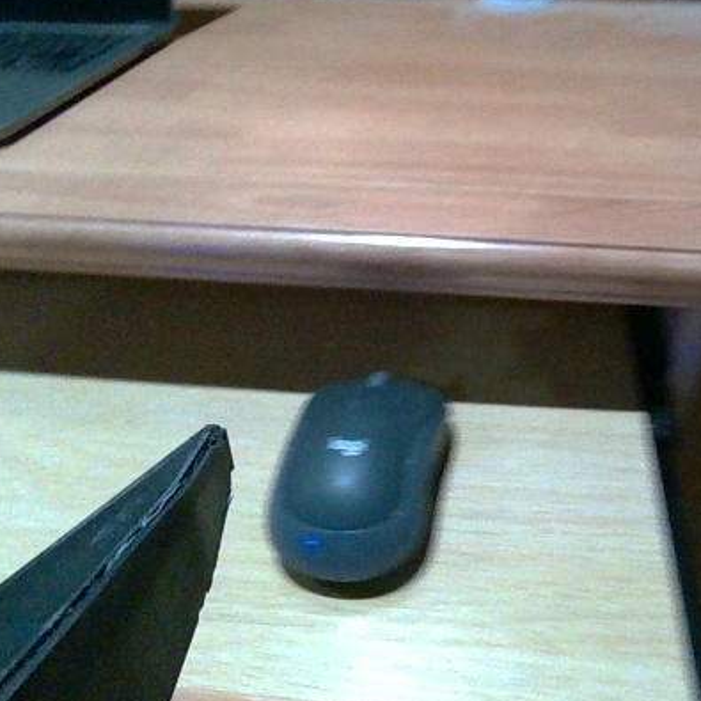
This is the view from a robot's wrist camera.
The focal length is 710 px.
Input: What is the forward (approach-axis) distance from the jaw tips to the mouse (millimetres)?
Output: The mouse: 104 millimeters.
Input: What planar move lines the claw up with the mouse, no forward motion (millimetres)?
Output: Roughly 42 millimeters to the left and 104 millimeters down.
